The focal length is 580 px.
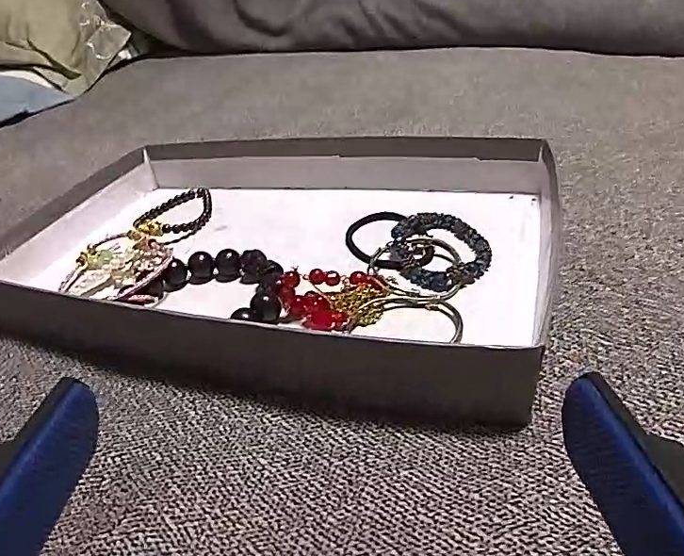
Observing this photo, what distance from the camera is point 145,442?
0.650ft

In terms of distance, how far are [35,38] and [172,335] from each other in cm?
90.1

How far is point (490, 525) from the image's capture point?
6.05 inches

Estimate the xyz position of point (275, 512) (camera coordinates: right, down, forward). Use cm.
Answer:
(-2.0, 7.2, 16.8)

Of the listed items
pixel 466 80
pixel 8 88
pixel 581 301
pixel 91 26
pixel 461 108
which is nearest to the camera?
pixel 581 301

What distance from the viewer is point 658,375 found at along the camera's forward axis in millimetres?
193

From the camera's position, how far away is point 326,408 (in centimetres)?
20.8

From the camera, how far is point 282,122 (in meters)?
0.565

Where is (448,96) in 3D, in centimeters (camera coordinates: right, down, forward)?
(11.6, -19.4, 59.6)

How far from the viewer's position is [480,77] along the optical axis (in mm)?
644

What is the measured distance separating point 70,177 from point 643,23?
2.503 feet

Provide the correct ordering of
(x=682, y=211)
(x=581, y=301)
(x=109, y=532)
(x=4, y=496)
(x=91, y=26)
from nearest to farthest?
1. (x=4, y=496)
2. (x=109, y=532)
3. (x=581, y=301)
4. (x=682, y=211)
5. (x=91, y=26)

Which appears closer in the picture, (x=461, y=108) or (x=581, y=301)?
(x=581, y=301)

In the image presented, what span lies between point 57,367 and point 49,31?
87.1cm

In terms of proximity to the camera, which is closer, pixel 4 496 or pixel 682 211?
pixel 4 496

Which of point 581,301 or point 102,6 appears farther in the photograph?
point 102,6

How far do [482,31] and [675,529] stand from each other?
0.836 metres

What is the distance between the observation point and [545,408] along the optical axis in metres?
0.194

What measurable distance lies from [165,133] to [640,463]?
0.581 m

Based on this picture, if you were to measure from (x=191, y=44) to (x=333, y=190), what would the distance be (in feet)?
2.469

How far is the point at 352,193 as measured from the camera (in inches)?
14.62

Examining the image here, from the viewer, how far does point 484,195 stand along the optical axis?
34.3 centimetres

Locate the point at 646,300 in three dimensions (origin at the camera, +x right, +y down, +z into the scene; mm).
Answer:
(135, 12, 232)
